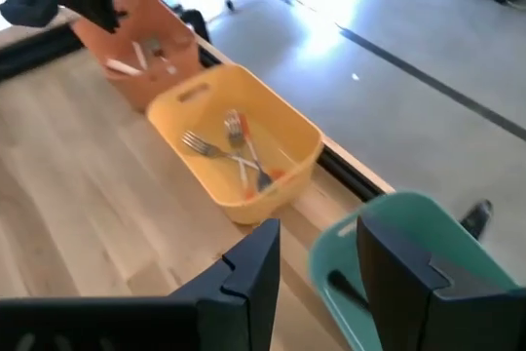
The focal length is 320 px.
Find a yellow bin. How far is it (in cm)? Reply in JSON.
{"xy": [191, 107], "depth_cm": 44.5}
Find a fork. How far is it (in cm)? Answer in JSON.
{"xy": [206, 149], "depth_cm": 44.7}
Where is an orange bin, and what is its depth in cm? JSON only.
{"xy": [150, 22], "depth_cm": 56.9}
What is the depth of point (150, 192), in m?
0.419
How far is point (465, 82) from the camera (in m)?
1.788
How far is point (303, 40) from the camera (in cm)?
204.5
